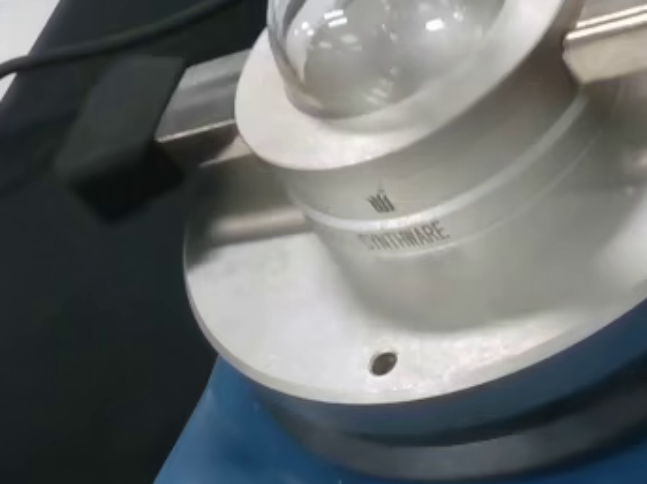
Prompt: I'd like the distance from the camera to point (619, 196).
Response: The depth is 22.2 centimeters.

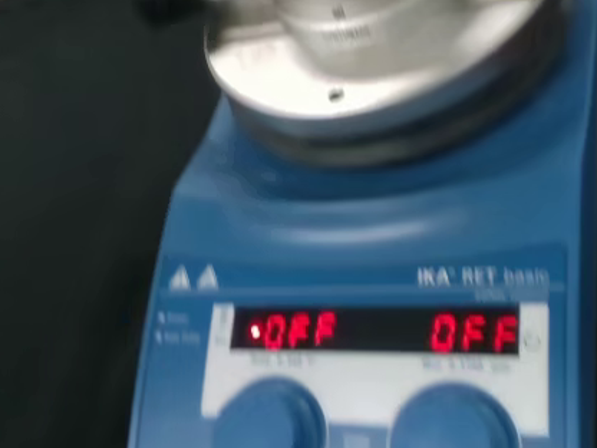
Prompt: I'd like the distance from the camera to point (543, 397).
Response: The depth is 26.8 centimeters.

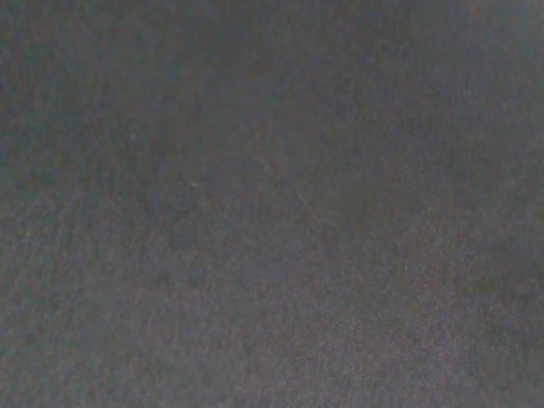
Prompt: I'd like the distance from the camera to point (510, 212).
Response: The depth is 23.9 centimeters.

